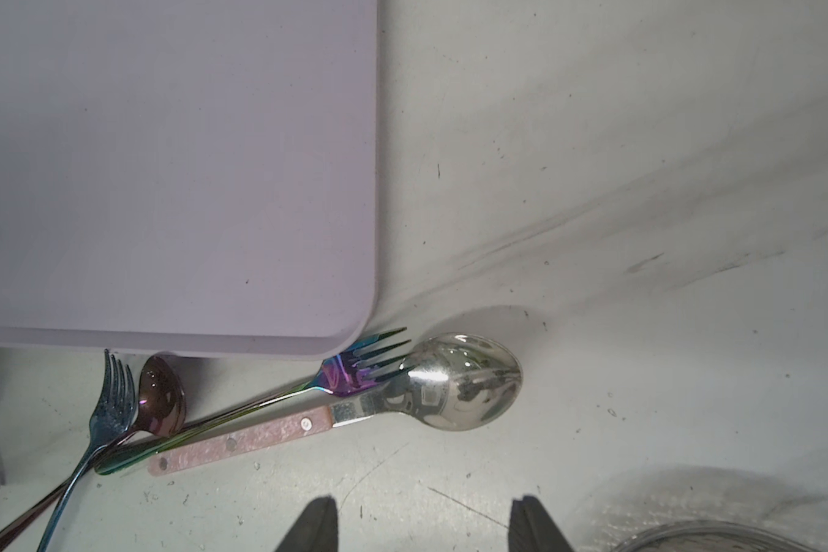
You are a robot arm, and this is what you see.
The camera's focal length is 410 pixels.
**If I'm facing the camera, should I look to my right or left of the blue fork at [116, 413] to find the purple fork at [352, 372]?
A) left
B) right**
A

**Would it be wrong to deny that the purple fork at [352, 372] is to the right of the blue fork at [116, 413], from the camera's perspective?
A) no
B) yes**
B

